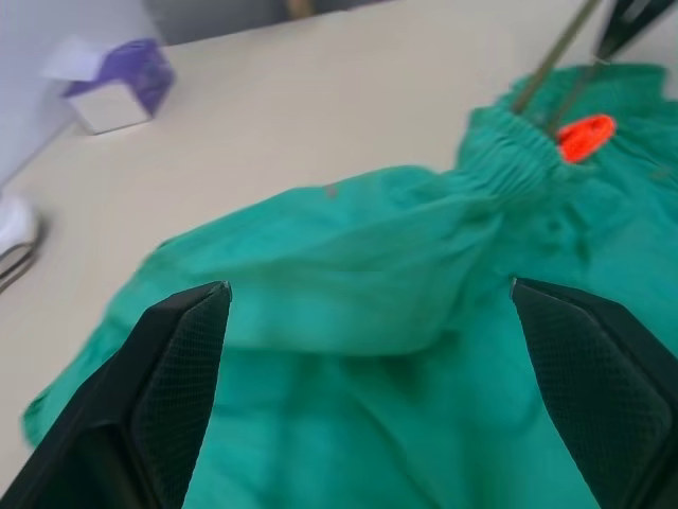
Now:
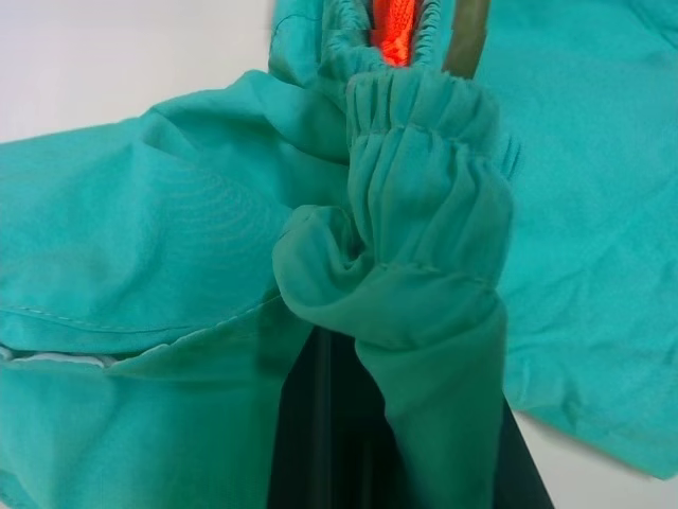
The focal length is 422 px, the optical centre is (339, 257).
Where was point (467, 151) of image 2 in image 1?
moved
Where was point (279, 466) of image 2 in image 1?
on the gripper
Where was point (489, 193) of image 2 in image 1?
moved
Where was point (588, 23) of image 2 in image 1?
out of view
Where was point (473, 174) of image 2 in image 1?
moved
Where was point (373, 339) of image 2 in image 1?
moved
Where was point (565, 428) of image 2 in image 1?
out of view
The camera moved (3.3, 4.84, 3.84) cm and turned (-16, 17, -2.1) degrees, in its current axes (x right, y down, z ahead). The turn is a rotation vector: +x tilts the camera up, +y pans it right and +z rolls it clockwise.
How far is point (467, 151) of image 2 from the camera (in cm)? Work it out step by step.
Same point in image 1: it moved, so can't triangulate
Estimated depth ≈ 6.7 cm
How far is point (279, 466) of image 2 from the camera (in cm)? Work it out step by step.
Same point in image 1: it moves with the camera, so can't triangulate
Estimated depth ≈ 5.7 cm
